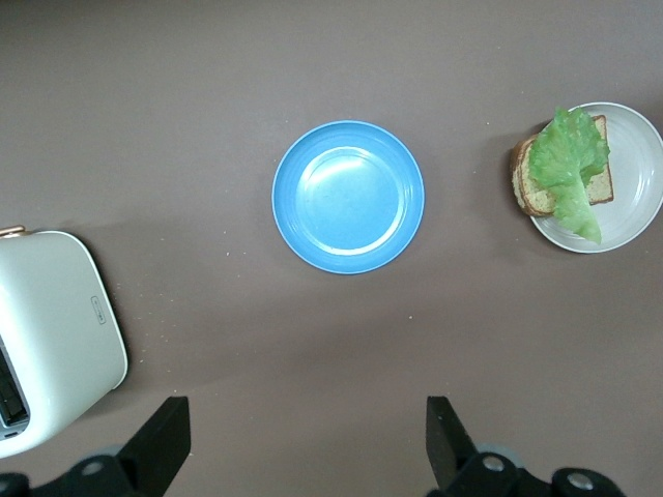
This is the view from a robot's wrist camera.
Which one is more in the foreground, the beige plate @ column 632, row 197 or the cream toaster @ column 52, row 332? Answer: The cream toaster
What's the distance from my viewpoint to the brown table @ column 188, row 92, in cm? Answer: 52.2 centimetres
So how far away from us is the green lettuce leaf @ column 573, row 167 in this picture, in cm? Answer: 48.0 centimetres
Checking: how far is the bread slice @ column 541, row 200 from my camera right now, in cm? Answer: 50.4 centimetres
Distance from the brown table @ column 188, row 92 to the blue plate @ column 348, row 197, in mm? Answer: 251 millimetres
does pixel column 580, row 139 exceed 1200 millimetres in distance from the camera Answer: No
